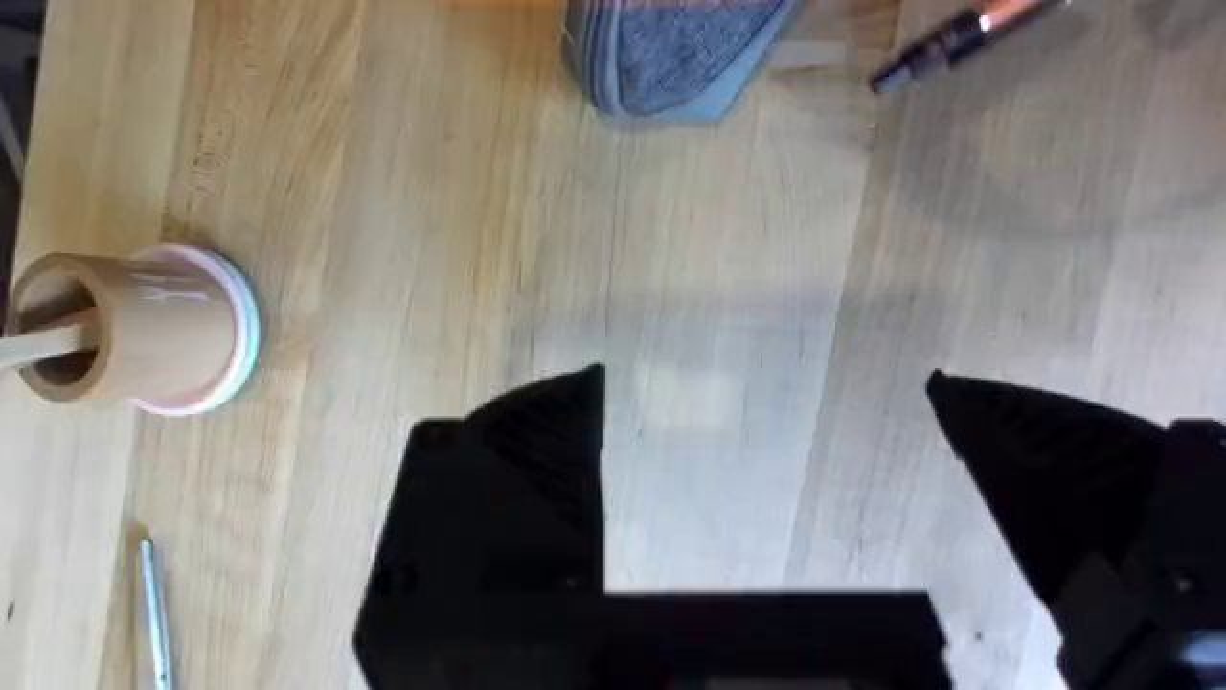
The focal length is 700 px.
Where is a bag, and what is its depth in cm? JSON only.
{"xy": [669, 56], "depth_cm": 24.6}
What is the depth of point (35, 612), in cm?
37.2
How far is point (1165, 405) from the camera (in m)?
0.254
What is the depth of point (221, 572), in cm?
34.3
